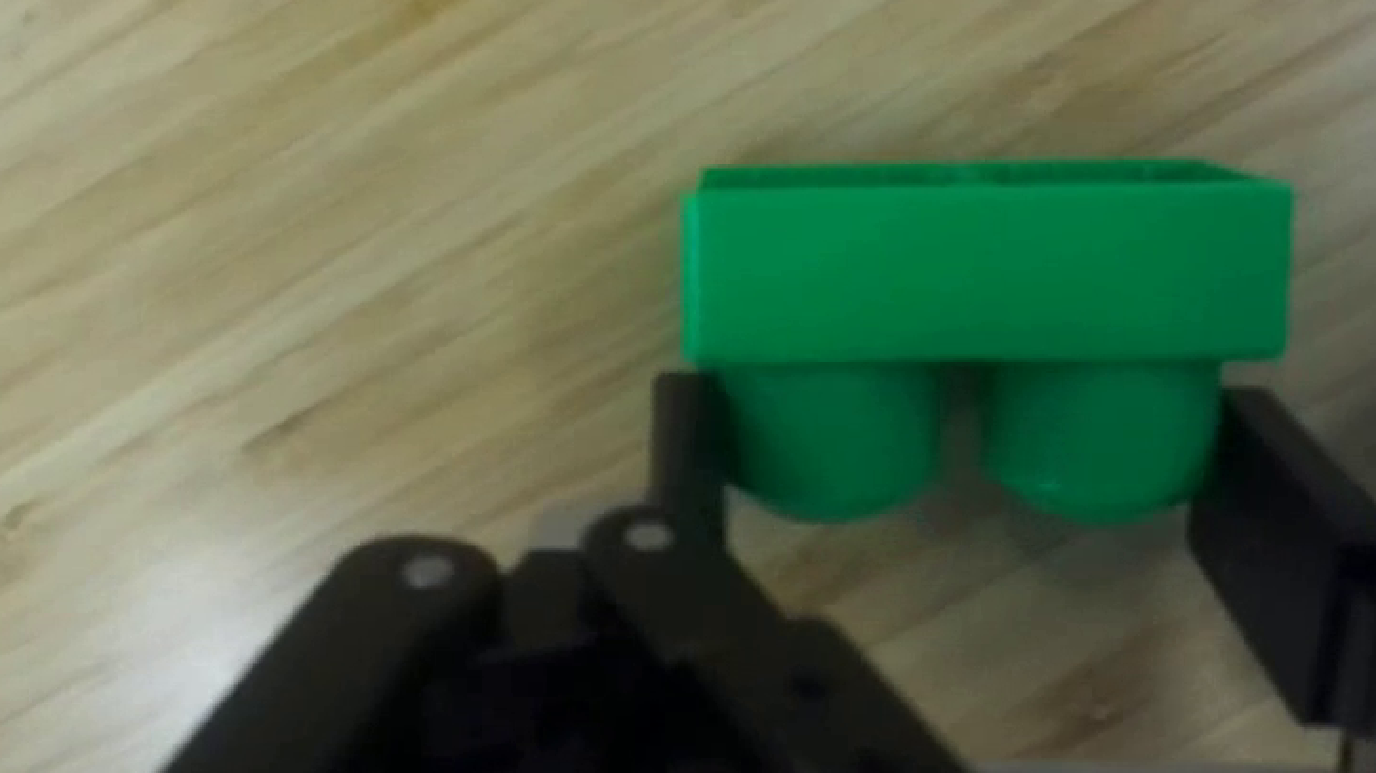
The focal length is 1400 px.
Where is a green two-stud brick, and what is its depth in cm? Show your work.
Location: (1070, 282)
Endpoints: (685, 341), (1283, 341)
Apparent size = 1283 - 685 = 598 px
Physical size ≈ 5.8 cm
Distance from the camera = focal length × physical size / apparent size = 1400 × 5.8 / 598 = 13.6 cm
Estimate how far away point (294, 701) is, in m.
0.099
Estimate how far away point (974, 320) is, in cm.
13.6
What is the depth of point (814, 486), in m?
0.145
